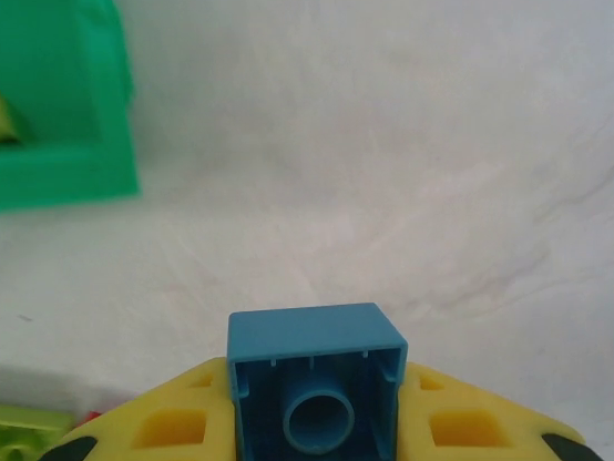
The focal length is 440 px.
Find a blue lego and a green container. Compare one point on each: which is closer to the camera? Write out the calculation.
Blue lego: pixel (316, 372), depth ≈ 7.9 cm
Green container: pixel (45, 44), depth ≈ 21.7 cm
Compare the depths: 7.9 < 21.7
Closer: blue lego
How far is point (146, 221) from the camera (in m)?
0.223
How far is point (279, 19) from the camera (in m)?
0.255
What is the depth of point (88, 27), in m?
0.153
